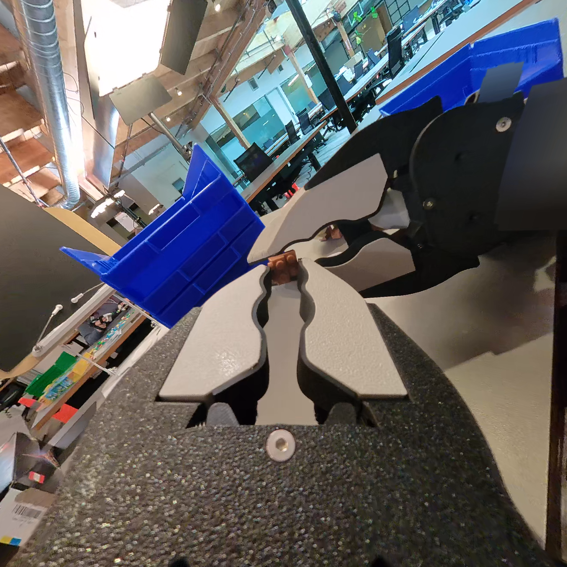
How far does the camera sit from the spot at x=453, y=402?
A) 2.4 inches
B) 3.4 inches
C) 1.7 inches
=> A
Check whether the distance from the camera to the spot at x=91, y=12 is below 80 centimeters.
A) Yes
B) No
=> A
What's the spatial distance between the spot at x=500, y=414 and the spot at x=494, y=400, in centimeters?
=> 0.8 centimeters
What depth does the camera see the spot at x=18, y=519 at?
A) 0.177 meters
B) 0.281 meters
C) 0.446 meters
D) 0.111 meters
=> B
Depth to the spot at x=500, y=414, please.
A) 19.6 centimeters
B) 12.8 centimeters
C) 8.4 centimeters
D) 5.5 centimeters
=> B
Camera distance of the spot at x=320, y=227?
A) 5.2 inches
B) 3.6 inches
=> A
